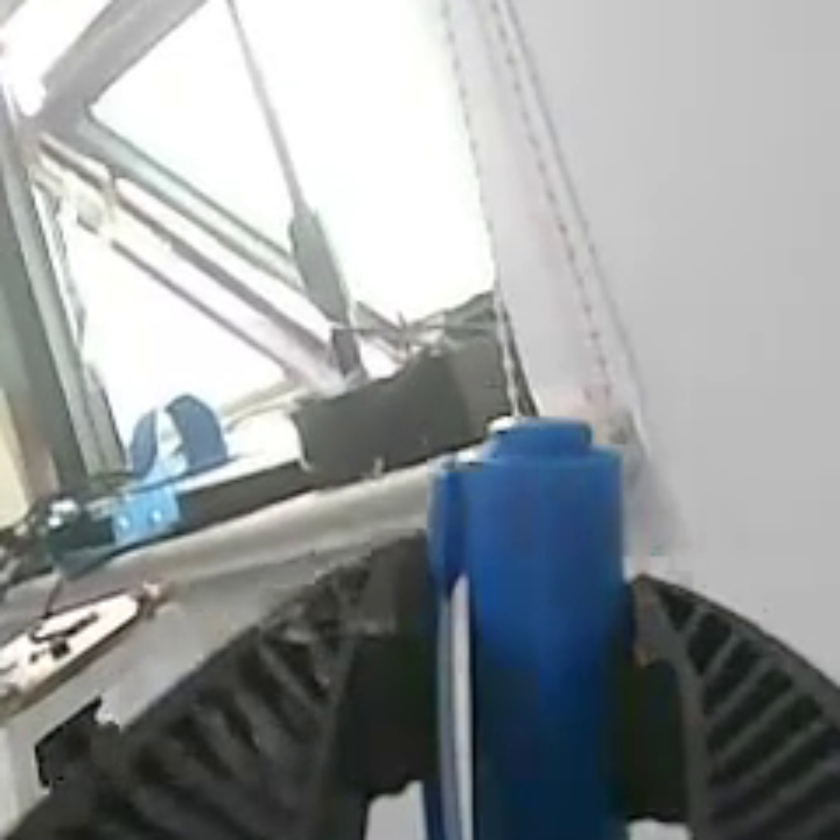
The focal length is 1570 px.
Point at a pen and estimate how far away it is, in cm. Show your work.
Location: (530, 768)
Endpoints: (439, 766), (621, 766)
Apparent size = 621 − 439 = 182 px
Actual size ≈ 1.4 cm
Depth = focal length × actual size ÷ apparent size = 1570 × 1.4 ÷ 182 = 12.1 cm
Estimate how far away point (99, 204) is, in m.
1.253
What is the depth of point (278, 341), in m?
1.094
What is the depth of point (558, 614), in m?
0.122
